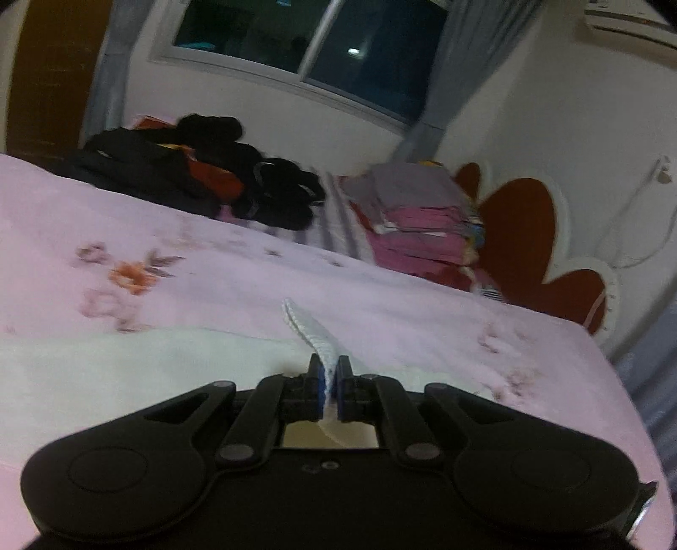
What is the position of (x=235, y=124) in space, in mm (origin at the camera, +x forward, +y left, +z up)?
(1247, 435, 742)

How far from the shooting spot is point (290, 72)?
1.470m

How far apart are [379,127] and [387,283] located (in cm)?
155.0

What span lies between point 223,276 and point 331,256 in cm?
21.2

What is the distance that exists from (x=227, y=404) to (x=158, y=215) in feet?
1.349

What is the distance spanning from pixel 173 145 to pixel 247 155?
31.0 centimetres

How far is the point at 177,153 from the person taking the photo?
94.7cm

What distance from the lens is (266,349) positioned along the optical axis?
0.319 metres

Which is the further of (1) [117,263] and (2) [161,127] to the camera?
(2) [161,127]

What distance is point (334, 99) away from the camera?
1.594 meters

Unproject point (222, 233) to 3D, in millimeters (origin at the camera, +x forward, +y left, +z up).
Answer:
(446, 163, 80)

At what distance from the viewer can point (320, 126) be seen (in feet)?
5.475

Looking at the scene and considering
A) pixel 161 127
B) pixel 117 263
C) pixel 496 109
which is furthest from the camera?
pixel 496 109

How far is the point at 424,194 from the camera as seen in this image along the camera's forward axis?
1434 millimetres

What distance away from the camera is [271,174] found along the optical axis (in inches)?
44.08

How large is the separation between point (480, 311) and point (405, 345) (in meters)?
0.264

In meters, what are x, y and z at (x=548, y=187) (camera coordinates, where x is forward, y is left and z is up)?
(1.175, -1.026, 0.472)

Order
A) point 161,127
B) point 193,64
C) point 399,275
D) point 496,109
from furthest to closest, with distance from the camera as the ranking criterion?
point 496,109 > point 193,64 > point 161,127 > point 399,275

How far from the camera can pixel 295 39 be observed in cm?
134.7

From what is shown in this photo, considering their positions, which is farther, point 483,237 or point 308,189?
point 483,237

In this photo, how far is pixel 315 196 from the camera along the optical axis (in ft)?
4.231

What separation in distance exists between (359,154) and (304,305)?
65.30 inches

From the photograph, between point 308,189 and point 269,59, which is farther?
point 269,59
